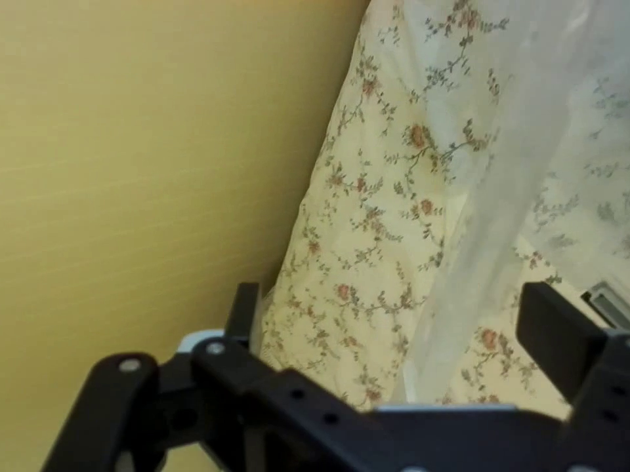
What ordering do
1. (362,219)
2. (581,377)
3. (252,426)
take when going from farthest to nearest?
(362,219)
(581,377)
(252,426)

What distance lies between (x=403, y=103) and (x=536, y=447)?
69.7 cm

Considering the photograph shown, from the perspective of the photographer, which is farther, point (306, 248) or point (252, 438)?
point (306, 248)

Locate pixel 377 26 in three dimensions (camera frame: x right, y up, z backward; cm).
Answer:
(9.4, 31.9, -73.7)

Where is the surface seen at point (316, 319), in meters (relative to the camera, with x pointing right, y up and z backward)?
(0.003, -0.194, -1.111)

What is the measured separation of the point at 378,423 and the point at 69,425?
2.26 inches

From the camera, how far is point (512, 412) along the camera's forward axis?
9.7 cm

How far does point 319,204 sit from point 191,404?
87.7cm

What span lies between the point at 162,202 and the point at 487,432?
105.5 cm

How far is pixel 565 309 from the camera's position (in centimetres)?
13.7

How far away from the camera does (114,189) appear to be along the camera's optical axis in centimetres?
97.5

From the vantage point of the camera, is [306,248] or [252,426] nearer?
[252,426]

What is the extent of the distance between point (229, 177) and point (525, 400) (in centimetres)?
75.8

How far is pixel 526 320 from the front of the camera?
6.24 inches

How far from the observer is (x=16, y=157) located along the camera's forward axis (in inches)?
32.02

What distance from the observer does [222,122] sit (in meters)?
1.00

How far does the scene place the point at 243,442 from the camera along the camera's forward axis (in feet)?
0.33

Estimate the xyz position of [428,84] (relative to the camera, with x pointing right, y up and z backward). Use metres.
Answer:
(0.161, 0.215, -0.687)

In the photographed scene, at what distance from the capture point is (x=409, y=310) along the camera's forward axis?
0.87 meters

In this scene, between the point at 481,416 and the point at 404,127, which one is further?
the point at 404,127

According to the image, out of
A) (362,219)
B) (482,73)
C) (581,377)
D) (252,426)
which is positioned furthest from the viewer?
(362,219)

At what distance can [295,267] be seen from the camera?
1.12 metres

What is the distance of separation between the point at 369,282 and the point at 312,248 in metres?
0.17
